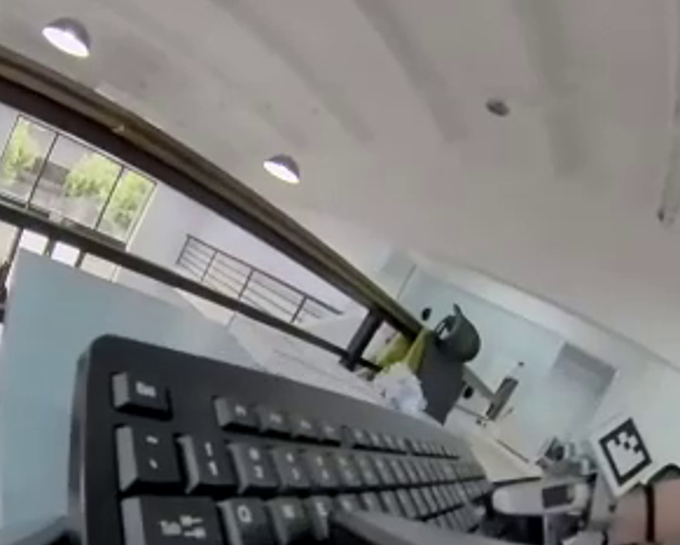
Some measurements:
Input: How far away does the spot at [501, 199] sit from the point where this was shot? Roughly is fine. Tell me briefly.
Output: Looks like 4.2 meters.
Input: In terms of distance to the camera, which is greater: the spot at [480, 64] or the spot at [279, 153]? Tell me briefly.
Output: That's the spot at [279, 153].
Input: As seen in the photo, which lies farther from the camera: the spot at [297, 111] or the spot at [494, 532]? Tell me briefly.
Output: The spot at [297, 111] is the more distant one.
Input: Can you tell how far the spot at [1, 277] is from the camera? Roughly is fine. Tell me briefly.
Output: About 4.2 meters from the camera.
Input: How far from the camera would you say the spot at [461, 377] is? Roughly is fine. Tell me briefly.
Output: 1.5 meters.
